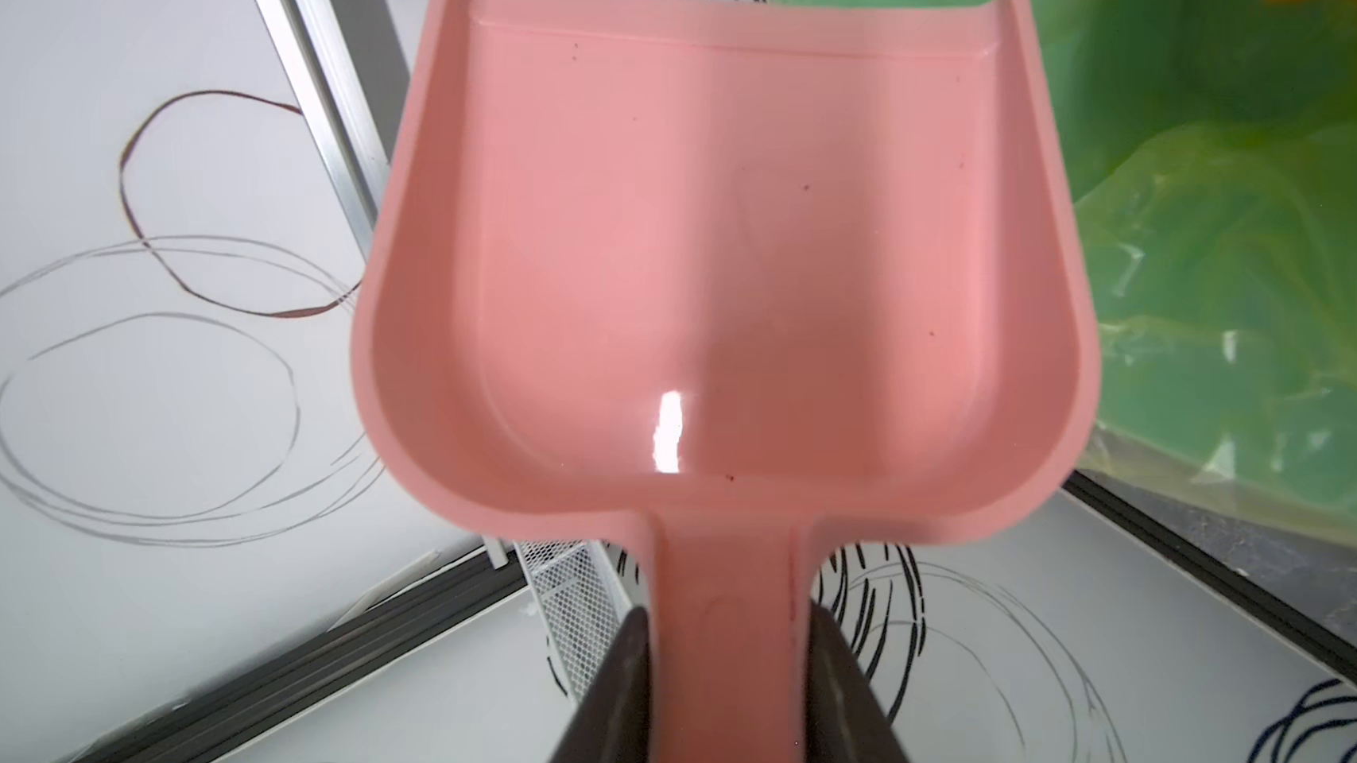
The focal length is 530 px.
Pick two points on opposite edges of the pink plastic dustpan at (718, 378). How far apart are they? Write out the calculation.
Real span: about 13.1 cm
Edge pixels: (350, 352), (1096, 406)
Span in the image = sqrt((1096 - 350)^2 + (406 - 352)^2) = 748 px
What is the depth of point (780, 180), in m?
0.14
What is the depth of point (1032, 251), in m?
0.12
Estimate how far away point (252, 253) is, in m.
0.30
